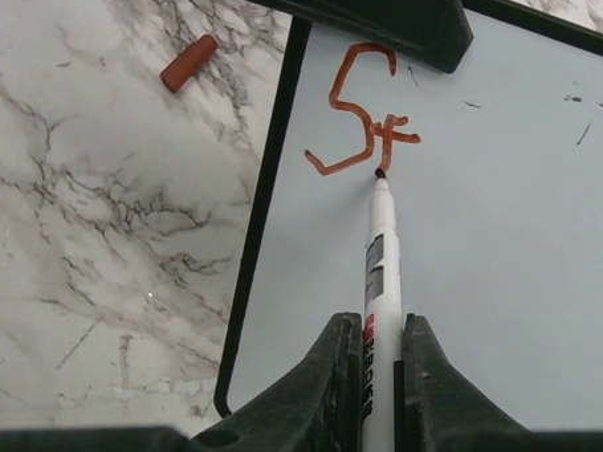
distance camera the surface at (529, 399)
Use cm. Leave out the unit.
24.5

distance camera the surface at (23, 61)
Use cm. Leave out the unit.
34.9

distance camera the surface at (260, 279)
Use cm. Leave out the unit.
22.8

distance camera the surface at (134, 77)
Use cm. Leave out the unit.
35.5

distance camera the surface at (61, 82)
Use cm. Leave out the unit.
34.8

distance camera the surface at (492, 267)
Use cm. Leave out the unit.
21.2

